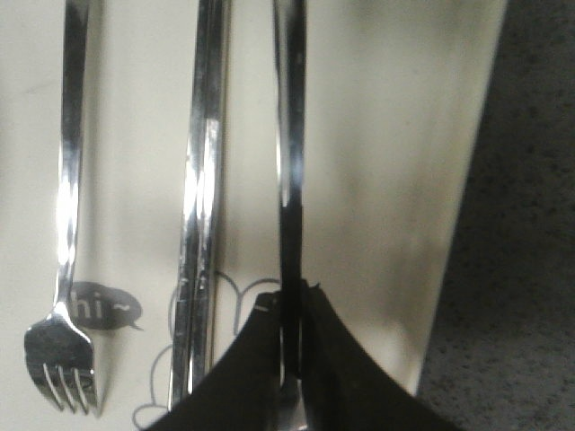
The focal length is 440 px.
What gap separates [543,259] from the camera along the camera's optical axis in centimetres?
14.9

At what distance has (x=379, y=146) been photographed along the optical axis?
5.67 inches

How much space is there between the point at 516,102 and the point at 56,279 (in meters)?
0.167

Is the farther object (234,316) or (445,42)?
(234,316)

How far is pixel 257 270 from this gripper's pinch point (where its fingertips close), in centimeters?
4.3

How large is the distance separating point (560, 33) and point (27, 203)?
18.2 cm

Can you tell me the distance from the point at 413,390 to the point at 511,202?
7.6cm

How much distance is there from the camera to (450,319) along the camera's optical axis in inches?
6.14

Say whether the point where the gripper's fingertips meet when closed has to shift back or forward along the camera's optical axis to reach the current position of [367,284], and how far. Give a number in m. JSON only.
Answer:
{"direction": "forward", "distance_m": 0.038}

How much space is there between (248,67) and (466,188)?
8.1 cm

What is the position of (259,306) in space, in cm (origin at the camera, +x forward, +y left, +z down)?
(10.3, 0.6, 2.4)

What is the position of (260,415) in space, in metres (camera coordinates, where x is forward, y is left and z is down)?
(0.065, 0.004, 0.030)

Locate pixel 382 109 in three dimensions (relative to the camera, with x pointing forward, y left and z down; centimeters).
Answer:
(14.2, -3.1, -3.1)

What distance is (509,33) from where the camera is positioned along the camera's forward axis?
0.135m

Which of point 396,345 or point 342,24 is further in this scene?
point 396,345

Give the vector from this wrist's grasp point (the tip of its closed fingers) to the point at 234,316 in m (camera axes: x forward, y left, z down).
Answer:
(0.045, 0.021, 0.009)

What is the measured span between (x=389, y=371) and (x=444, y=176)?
0.073 m

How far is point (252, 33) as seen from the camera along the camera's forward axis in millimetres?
140

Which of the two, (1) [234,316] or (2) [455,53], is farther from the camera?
(1) [234,316]

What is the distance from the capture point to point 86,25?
5.56 inches

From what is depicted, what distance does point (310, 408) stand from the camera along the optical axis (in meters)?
0.099

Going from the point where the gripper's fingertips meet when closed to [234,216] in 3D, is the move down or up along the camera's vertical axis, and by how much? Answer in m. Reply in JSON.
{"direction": "up", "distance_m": 0.028}

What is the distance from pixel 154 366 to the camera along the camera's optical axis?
168 millimetres

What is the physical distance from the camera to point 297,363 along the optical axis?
0.119 m

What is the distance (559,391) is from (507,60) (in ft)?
0.383
